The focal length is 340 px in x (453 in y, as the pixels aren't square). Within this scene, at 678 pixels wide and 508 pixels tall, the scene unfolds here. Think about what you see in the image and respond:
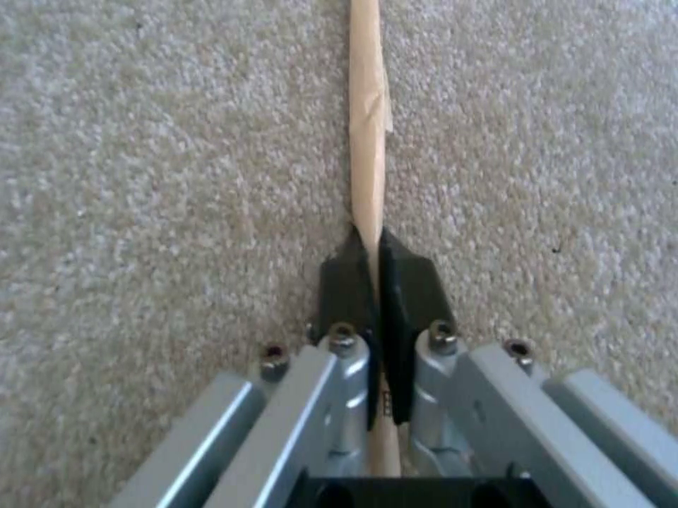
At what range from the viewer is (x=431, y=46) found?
0.166 meters

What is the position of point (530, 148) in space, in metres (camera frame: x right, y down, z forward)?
(0.084, -0.035, 0.150)

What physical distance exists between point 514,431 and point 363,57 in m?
0.121

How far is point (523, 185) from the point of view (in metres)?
0.141

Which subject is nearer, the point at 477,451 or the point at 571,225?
the point at 477,451

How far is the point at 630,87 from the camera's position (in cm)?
17.5

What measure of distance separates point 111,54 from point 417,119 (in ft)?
0.417

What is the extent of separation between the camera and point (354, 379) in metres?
0.085

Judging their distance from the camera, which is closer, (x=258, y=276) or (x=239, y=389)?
(x=239, y=389)

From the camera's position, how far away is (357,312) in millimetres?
96

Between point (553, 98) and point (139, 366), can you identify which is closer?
point (139, 366)

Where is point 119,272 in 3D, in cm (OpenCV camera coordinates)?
(-7.0, 0.5, 10.7)

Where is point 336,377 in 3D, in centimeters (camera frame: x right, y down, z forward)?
(-0.1, 2.2, 8.0)

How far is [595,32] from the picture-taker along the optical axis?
0.622 feet

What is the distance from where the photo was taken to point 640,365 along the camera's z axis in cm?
11.8

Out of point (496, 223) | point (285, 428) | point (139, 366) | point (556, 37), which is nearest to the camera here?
point (285, 428)

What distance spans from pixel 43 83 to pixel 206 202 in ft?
0.243

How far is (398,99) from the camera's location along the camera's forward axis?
0.492ft

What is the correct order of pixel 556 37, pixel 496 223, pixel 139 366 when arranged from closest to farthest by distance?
pixel 139 366, pixel 496 223, pixel 556 37

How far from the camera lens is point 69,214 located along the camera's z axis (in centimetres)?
11.2

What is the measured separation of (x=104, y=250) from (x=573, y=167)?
0.603 feet

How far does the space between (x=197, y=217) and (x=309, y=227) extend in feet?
0.126

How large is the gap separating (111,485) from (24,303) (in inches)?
1.96
